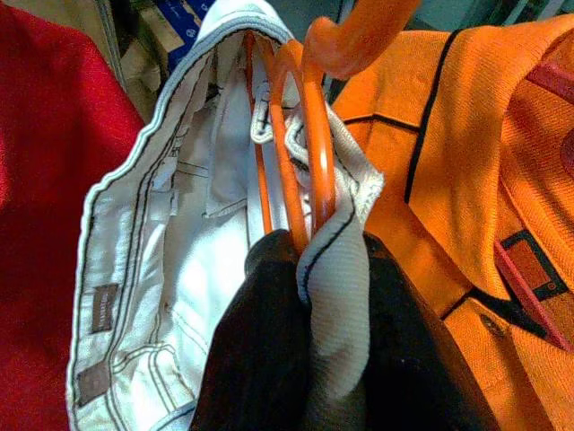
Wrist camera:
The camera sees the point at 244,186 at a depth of 158 mm.
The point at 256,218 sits 149 mm from the camera.
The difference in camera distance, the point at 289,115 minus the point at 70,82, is -154 mm.
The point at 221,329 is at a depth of 65 mm.
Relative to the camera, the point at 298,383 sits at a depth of 55 mm.
